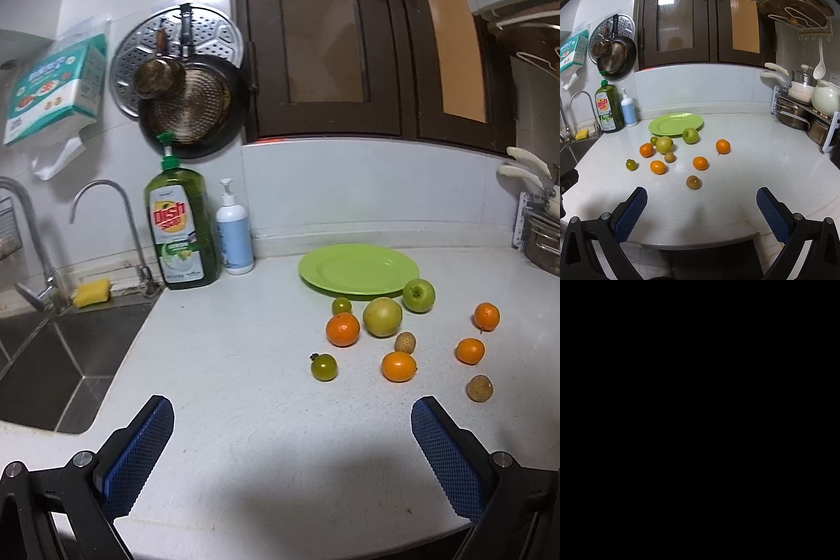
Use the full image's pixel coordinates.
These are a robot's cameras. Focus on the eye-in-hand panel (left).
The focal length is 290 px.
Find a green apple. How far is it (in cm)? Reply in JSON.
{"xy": [419, 295], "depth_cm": 38.0}
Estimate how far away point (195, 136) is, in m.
0.443
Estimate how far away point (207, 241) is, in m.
0.494
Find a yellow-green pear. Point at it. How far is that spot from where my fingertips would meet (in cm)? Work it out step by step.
Where the fingertips would meet: pixel (292, 391), depth ≈ 13.1 cm
Yellow-green pear: pixel (382, 317), depth ≈ 33.8 cm
Forward = object depth − fingertip depth = 33.8 − 13.1 = 20.7 cm
Right of the fingertips ≈ 10.8 cm
Down from the fingertips ≈ -3.2 cm
Total distance = √(forward² + right² + down²) = √(20.7² + 10.8² + (-3.2)²) = 23.6 cm
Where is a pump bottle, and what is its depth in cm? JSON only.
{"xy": [235, 236], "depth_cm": 50.9}
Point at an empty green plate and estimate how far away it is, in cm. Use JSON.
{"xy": [358, 268], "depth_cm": 52.9}
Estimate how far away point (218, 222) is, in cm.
50.0
